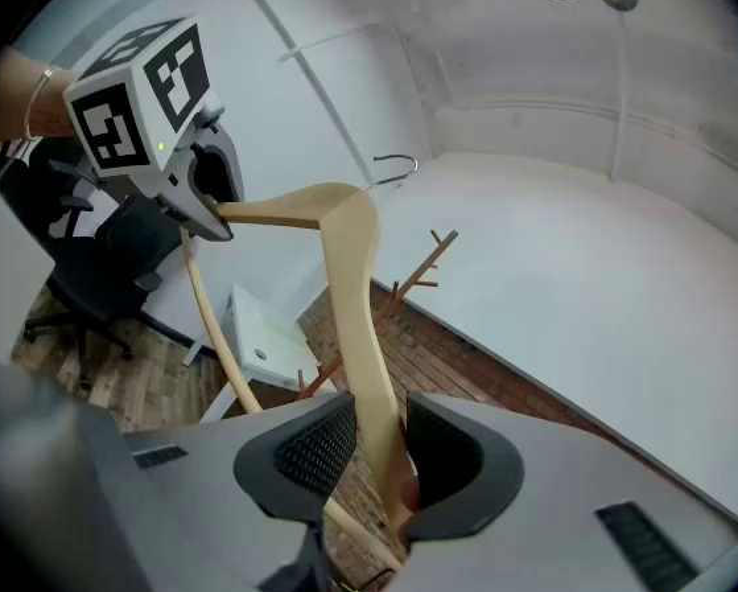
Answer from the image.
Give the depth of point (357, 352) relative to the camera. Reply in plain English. The distance from the camera to point (357, 352) is 11.3 cm.
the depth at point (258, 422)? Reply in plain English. The estimated depth of point (258, 422) from the camera is 7.0 cm.
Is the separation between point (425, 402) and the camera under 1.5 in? Nope.
